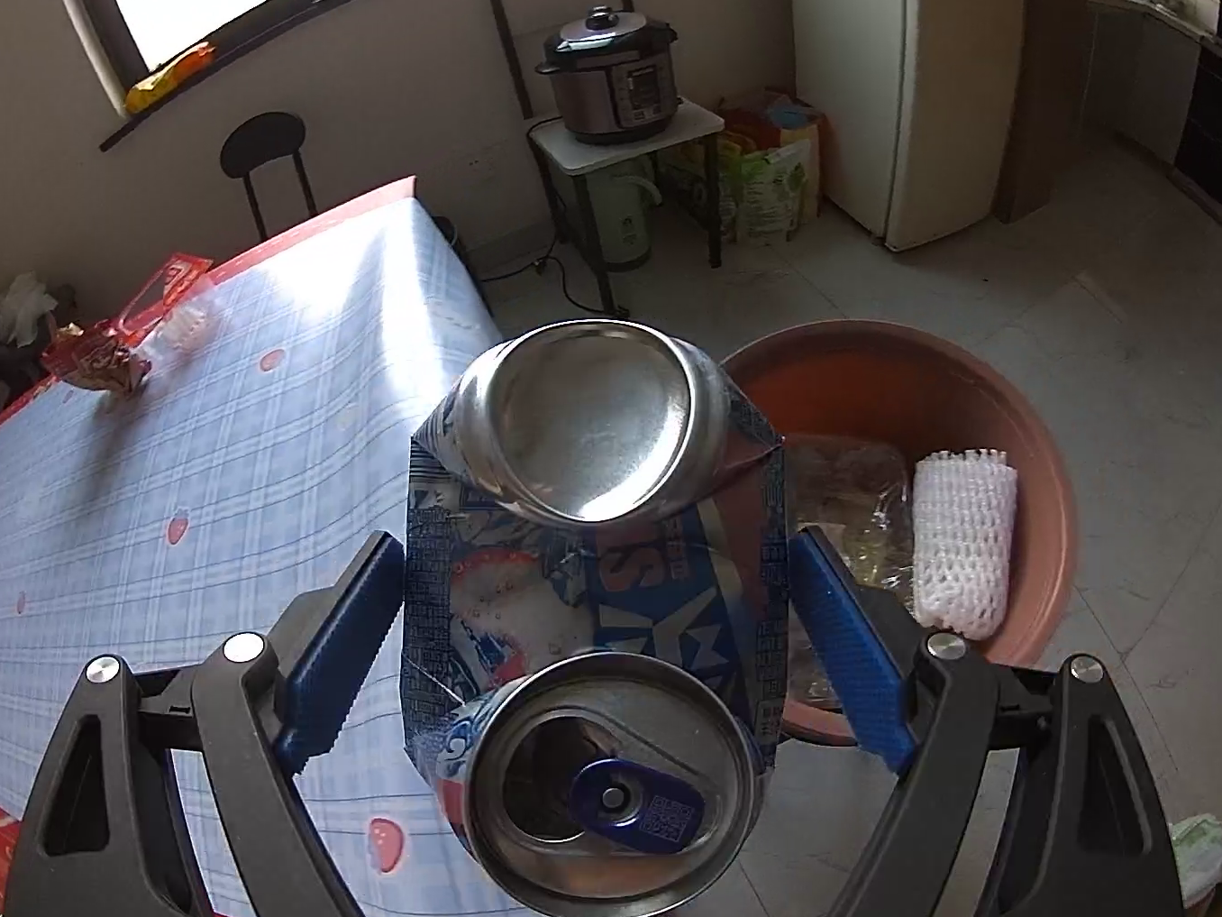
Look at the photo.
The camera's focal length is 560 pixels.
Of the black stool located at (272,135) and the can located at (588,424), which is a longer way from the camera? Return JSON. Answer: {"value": "black stool"}
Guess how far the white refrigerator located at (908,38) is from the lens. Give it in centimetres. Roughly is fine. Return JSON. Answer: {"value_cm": 89}
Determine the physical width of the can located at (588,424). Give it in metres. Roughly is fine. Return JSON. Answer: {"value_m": 0.05}
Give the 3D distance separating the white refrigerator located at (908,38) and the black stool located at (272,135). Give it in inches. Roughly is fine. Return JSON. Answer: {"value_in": 54}
